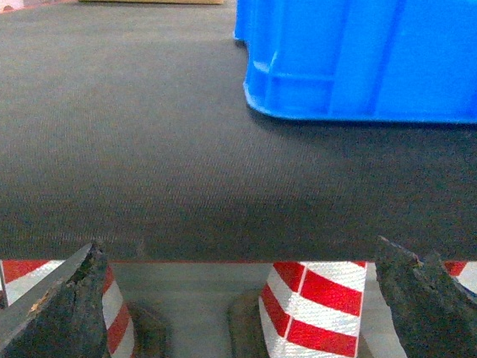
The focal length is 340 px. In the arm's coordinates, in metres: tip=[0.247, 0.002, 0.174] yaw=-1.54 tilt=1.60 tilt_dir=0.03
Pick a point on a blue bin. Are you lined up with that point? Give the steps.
Blue bin: pixel (371, 45)
Where the gripper would land if lowered straight down: (243, 318)
Gap right in the picture ≈ 0.092 m
Gap up in the picture ≈ 0.154 m
Picture right, in the arm's axes = (cos(yaw), sin(yaw)) = (cos(-1.54), sin(-1.54)) = (0.031, -1.000)
Picture up, in the arm's axes = (-sin(yaw), cos(yaw)) = (1.000, 0.031)
Move = gap right · picture right + gap up · picture up = 0.092 · (0.031, -1.000) + 0.154 · (1.000, 0.031) = (0.157, -0.087) m
New position = tip + move = (0.247, 0.002) + (0.157, -0.087) = (0.404, -0.085) m
Length of the move = √(0.157² + (-0.087)²) = 0.179 m
Lined up (within 0.02 m)? 0.179 ≥ 0.02, so no
